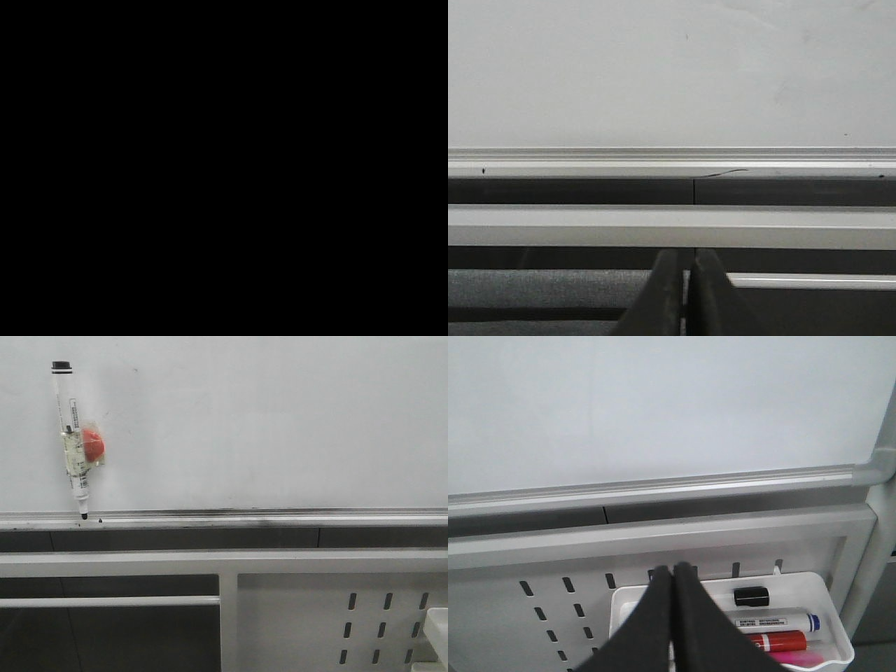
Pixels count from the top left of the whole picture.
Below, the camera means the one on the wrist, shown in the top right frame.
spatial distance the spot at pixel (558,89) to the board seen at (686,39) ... 2.9 inches
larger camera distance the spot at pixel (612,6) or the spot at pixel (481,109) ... the spot at pixel (481,109)
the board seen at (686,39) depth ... 8.8 inches
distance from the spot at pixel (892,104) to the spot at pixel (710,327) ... 7.6 inches
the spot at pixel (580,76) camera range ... 9.4 inches
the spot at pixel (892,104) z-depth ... 9.1 inches
